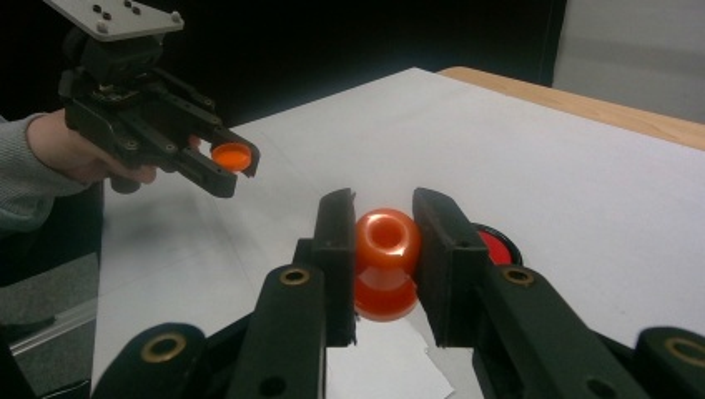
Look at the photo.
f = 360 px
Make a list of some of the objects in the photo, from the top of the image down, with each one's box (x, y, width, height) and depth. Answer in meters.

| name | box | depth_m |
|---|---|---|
| white paper sheet | [93, 70, 612, 307] | 0.269 |
| white paper sheet | [328, 319, 124, 80] | 0.206 |

